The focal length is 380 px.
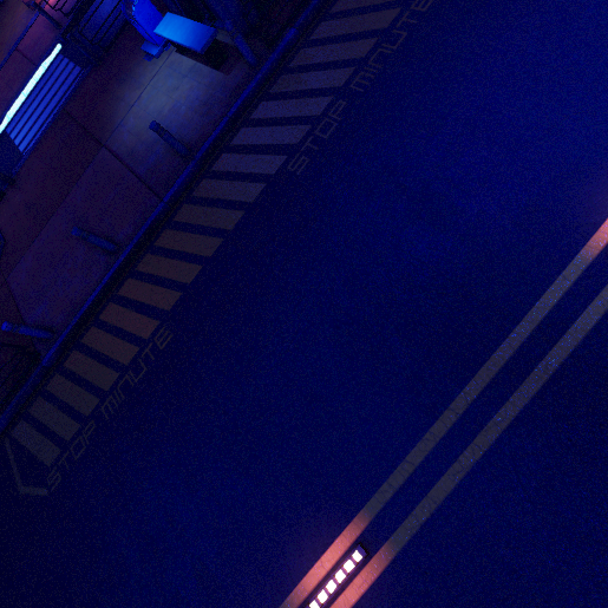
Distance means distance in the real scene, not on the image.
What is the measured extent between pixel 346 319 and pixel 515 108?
425 centimetres

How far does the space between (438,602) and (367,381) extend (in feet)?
9.10

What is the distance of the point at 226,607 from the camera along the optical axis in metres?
5.74

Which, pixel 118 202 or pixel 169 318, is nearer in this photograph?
pixel 169 318

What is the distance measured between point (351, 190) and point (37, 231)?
9.92m

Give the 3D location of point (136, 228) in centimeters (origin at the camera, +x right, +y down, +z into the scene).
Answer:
(-406, -183, 916)

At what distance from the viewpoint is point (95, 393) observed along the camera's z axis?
843 cm

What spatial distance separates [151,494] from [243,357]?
9.96ft

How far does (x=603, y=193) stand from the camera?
198 inches

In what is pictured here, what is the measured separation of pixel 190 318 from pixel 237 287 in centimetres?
125

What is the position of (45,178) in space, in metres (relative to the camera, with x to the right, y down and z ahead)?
(-8.27, -4.01, 12.11)

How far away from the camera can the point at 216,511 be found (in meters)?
6.27

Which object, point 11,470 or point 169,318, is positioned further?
point 11,470

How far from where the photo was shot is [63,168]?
1177 cm

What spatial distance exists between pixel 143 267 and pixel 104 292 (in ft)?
4.11

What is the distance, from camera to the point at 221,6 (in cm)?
880

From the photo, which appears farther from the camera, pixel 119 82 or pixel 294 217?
pixel 119 82

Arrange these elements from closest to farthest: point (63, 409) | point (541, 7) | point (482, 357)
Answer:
point (482, 357), point (541, 7), point (63, 409)

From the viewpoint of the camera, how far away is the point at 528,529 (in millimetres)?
4395

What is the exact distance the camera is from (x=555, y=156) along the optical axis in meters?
5.43

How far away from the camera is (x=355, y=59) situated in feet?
25.4

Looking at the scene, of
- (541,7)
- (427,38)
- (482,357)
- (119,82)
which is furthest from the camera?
(119,82)

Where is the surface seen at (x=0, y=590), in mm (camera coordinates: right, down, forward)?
(-6382, 6035, 8011)
